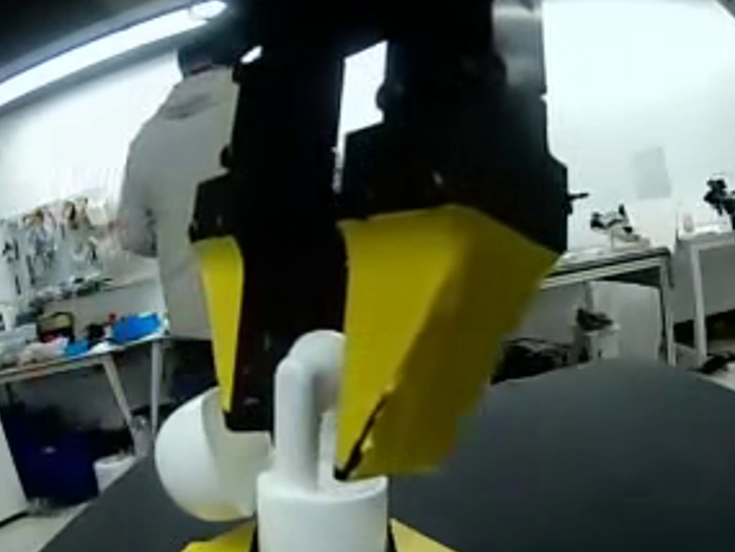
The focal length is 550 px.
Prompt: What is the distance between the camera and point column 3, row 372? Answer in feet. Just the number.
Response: 8.5

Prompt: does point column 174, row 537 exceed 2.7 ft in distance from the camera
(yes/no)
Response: No

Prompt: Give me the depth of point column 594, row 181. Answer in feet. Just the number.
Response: 10.0

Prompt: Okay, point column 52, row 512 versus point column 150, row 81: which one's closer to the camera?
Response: point column 52, row 512

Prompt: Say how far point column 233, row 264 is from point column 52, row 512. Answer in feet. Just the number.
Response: 9.6

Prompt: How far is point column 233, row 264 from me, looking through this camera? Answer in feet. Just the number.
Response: 0.3

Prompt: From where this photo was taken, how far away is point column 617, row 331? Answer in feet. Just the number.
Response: 8.9

